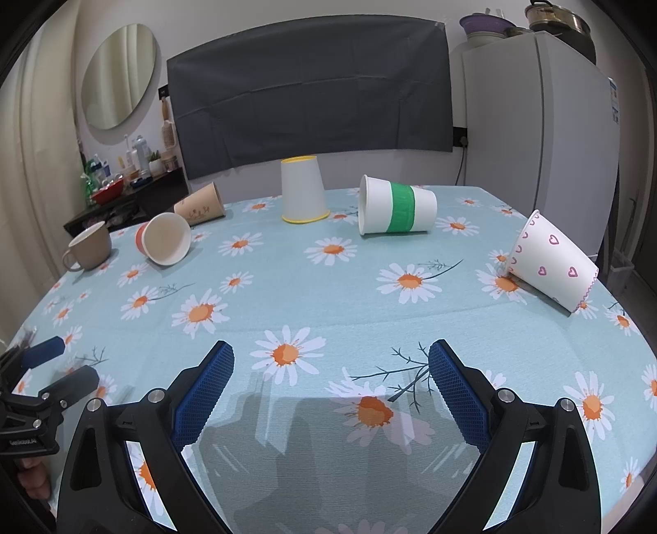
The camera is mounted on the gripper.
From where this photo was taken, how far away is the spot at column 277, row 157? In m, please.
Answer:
It's about 0.916 metres away.
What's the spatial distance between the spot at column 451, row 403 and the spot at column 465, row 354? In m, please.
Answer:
Just about 0.090 metres.
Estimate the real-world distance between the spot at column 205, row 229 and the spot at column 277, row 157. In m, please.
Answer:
About 0.644 metres, straight-line.
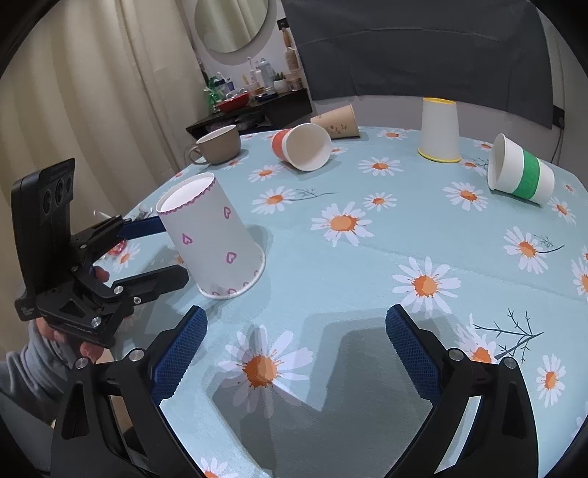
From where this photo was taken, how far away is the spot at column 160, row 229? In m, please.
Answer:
It's about 0.212 metres away.
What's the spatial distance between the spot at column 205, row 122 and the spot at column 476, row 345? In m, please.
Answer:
Just about 1.314 metres.
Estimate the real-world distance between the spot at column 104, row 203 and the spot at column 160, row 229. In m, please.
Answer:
About 1.077 metres, straight-line.
